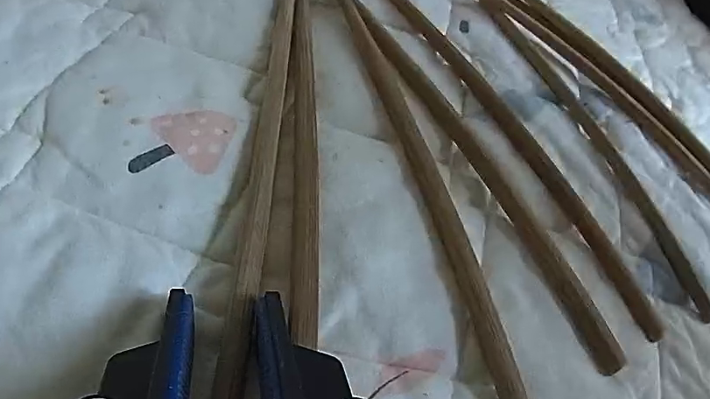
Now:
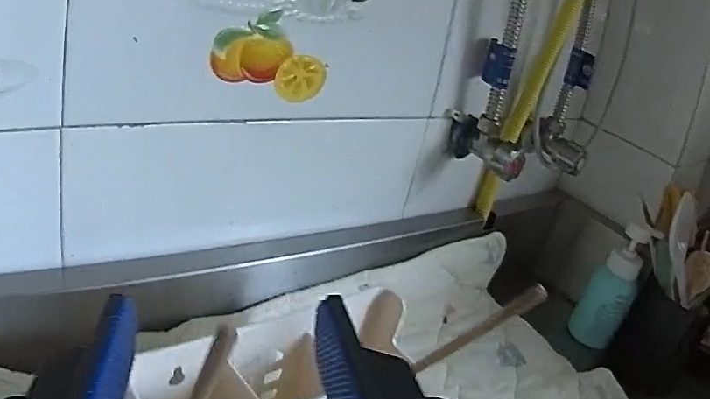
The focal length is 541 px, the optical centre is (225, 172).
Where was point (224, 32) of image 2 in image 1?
out of view
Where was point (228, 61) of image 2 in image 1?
out of view
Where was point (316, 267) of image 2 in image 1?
out of view
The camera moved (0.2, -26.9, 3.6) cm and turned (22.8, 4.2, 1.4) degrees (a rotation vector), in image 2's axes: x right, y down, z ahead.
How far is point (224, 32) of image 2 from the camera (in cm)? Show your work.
In image 1: out of view, so can't triangulate
Estimated depth ≈ 35.9 cm
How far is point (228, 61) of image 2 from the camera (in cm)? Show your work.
In image 1: out of view, so can't triangulate
Estimated depth ≈ 37.0 cm
